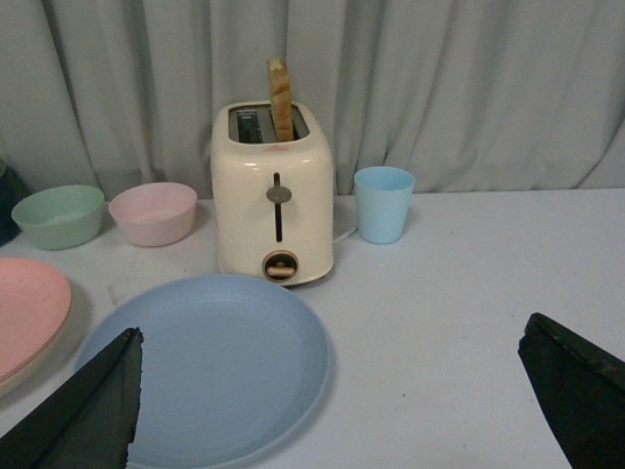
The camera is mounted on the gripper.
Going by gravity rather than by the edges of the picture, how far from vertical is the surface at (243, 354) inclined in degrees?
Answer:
88 deg
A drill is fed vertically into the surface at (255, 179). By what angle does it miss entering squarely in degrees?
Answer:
79 deg
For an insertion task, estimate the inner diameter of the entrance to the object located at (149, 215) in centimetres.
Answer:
11 cm
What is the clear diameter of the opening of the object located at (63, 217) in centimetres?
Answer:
10 cm
